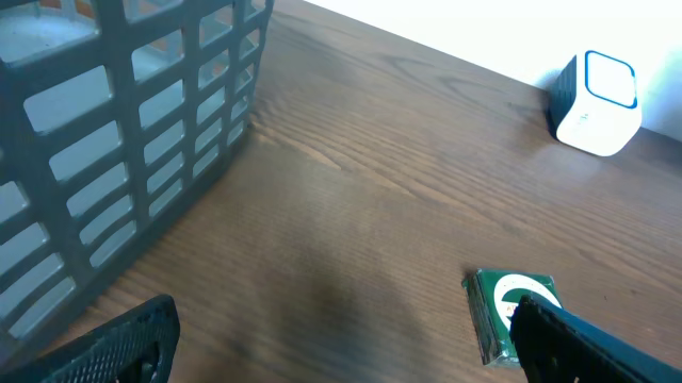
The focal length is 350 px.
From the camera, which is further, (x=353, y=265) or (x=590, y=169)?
(x=590, y=169)

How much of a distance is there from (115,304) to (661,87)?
735 millimetres

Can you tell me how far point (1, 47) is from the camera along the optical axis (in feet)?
0.947

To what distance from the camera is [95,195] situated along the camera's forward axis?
155mm

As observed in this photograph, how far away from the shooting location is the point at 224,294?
22.1 centimetres

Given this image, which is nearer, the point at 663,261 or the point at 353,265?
the point at 353,265

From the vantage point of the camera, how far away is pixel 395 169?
1.122 ft

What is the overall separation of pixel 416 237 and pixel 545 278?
0.332 ft

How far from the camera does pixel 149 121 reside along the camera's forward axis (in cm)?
15.5

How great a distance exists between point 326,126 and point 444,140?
139mm

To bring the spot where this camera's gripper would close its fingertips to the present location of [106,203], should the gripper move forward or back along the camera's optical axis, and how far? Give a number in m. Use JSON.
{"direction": "forward", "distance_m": 0.052}

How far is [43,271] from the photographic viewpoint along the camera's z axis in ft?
0.491

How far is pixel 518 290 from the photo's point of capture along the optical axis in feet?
0.811

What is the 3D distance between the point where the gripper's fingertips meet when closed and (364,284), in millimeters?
160

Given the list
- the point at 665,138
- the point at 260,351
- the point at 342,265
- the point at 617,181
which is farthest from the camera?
the point at 665,138

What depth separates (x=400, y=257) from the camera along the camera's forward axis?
27.4 centimetres

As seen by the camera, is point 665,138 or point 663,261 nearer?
point 663,261

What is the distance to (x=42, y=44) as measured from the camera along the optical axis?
0.299 m

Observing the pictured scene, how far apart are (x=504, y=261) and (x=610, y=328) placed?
0.315 feet

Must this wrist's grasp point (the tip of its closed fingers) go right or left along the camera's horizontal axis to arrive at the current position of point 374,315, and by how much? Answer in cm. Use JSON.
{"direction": "right", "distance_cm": 2.2}

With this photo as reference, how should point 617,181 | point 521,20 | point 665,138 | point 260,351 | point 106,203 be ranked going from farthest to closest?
point 665,138 → point 521,20 → point 617,181 → point 260,351 → point 106,203

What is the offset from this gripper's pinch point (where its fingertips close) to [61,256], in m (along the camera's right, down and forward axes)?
(-0.114, -0.007, 0.044)

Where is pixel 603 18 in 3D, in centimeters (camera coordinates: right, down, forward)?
(36.7, -24.6, 48.4)

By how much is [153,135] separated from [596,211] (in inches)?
17.05

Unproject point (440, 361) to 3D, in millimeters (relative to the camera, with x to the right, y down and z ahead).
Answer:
(64, 112, 228)

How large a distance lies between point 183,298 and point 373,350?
12.4 cm

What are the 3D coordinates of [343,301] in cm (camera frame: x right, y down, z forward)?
(0.0, 7.5, 23.8)
